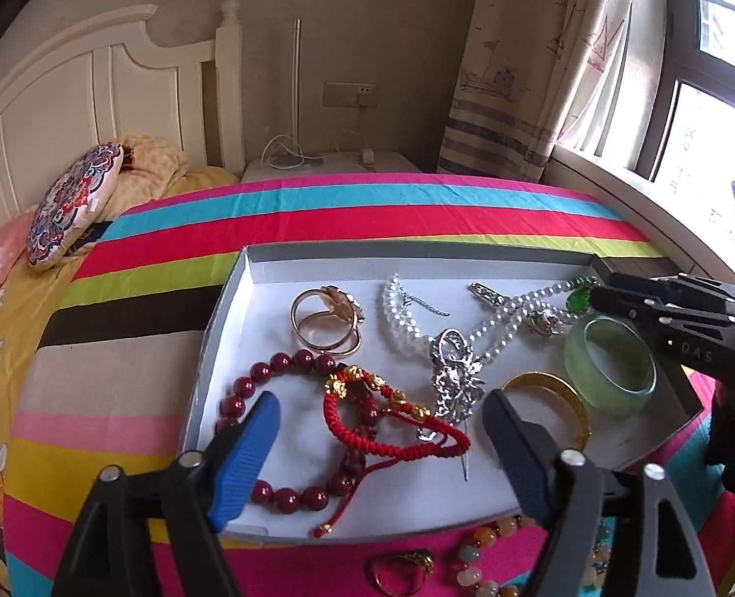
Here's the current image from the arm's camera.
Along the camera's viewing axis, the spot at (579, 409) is 138 mm out.
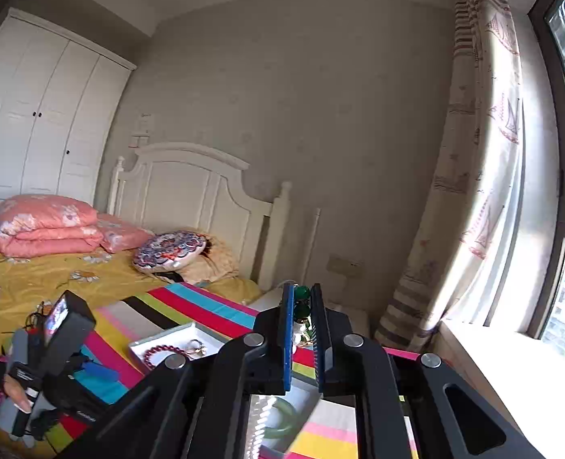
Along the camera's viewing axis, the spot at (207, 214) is 1413 mm out.
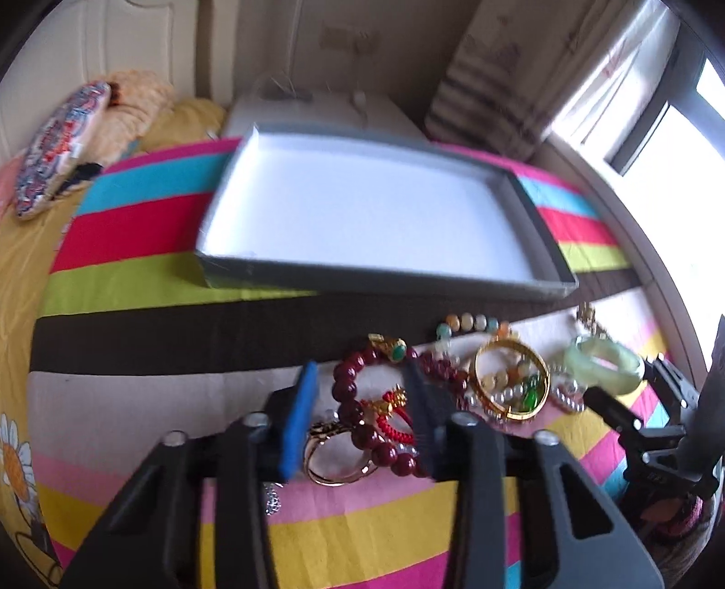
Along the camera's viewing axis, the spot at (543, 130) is 435 mm out.
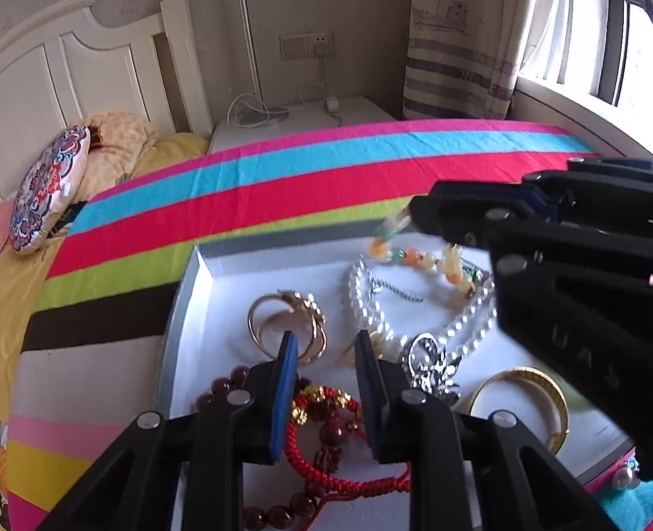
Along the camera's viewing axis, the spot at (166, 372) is 118 mm out.
